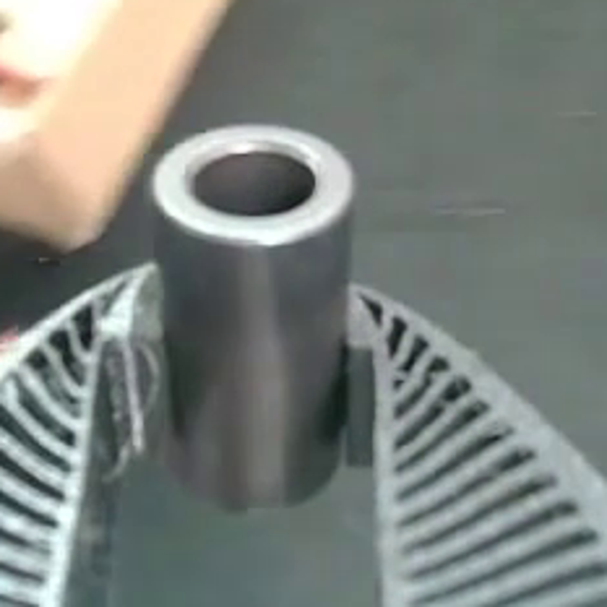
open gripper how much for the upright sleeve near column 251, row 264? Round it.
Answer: 2 cm
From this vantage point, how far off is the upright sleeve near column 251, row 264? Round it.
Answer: 11 cm
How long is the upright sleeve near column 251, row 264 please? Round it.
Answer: 4 cm
